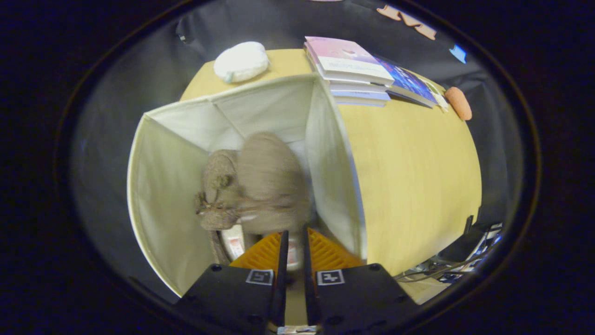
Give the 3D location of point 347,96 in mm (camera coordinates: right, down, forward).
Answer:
(95, -182, 265)

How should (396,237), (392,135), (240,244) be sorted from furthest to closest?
(392,135) → (396,237) → (240,244)

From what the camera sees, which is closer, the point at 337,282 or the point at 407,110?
the point at 337,282

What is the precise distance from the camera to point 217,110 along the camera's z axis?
4.88 inches

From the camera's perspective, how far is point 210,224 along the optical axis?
16.0 cm

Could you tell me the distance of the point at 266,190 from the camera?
5.75 inches

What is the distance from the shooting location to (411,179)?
0.268m

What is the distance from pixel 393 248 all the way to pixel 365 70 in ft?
1.362

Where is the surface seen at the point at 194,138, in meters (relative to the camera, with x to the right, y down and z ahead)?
(-0.149, -0.056, 0.172)

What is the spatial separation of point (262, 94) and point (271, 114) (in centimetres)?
3.5

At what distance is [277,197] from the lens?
14.6 centimetres

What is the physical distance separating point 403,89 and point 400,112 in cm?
7.6

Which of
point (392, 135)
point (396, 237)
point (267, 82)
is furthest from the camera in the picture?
point (392, 135)

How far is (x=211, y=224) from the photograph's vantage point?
0.160 meters

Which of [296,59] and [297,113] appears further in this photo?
[296,59]

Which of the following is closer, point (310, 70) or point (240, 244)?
point (240, 244)

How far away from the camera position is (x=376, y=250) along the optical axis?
23.2cm

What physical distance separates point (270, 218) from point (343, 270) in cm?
9.0

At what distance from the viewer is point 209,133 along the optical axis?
166mm

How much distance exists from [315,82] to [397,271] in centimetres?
42.3

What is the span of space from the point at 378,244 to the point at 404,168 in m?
0.188

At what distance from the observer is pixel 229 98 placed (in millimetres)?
112

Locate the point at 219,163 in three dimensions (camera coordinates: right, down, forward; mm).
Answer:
(-107, -15, 182)
